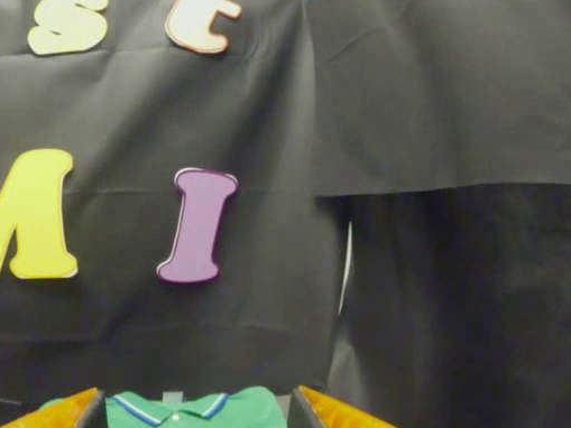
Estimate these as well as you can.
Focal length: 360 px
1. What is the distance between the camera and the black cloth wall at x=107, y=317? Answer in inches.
26.5 in
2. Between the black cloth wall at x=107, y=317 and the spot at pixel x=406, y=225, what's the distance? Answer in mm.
654 mm
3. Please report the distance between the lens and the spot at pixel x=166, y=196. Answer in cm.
70.9 cm
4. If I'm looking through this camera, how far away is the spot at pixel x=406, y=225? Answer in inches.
26.6 in
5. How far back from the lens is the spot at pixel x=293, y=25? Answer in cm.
79.8 cm
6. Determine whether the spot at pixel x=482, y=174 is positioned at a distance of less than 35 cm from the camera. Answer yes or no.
no
